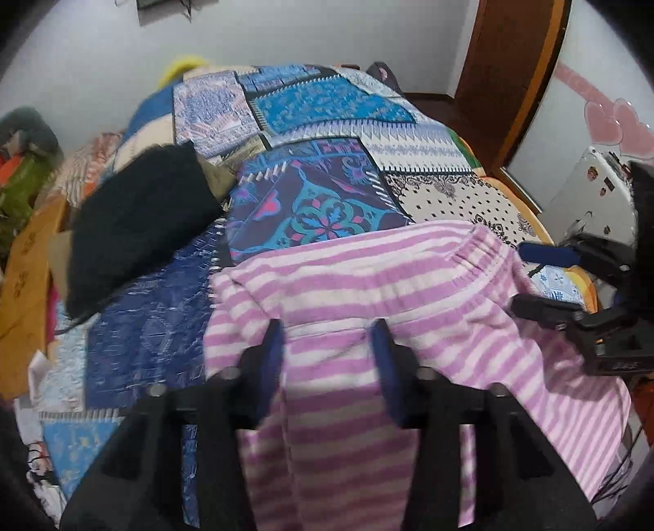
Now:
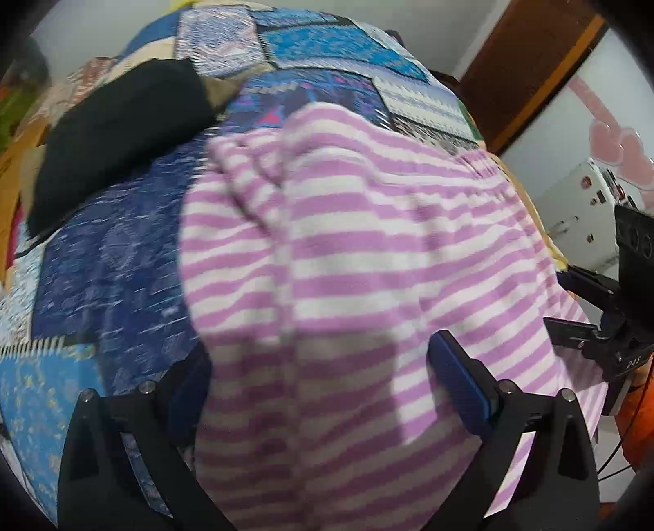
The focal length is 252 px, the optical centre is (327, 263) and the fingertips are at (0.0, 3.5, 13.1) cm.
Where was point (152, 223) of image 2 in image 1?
[182, 314]
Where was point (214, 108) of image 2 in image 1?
[218, 198]
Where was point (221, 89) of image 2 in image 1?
[222, 179]
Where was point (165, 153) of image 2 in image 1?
[182, 245]
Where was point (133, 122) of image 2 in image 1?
[149, 219]
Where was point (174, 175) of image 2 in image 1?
[194, 268]
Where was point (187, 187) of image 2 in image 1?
[207, 281]
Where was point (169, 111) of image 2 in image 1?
[179, 207]
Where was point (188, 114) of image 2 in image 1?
[196, 207]
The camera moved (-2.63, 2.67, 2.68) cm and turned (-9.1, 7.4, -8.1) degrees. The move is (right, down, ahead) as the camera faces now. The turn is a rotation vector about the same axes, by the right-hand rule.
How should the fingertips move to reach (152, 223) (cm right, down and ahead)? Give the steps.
In image 1: (182, 314)
Lens distortion: too large to triangulate
Depth ≈ 16.1 cm
Right of the camera ≈ -13.8 cm
Down from the camera ≈ -3.1 cm
From the fingertips = (right, down, depth) - fingertips = (-13.8, -3.1, 16.1) - (0.0, 3.5, 13.1) = (-13.8, -6.6, 3.0) cm
Between the fingers? no
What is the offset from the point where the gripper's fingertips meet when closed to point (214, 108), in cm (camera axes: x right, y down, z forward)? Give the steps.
In image 1: (218, 198)
Lens distortion: too large to triangulate
Depth ≈ 19.6 cm
Right of the camera ≈ -11.2 cm
Down from the camera ≈ -15.3 cm
From the fingertips = (right, down, depth) - fingertips = (-11.2, -15.3, 19.6) - (0.0, 3.5, 13.1) = (-11.2, -18.8, 6.5) cm
Between the fingers? no
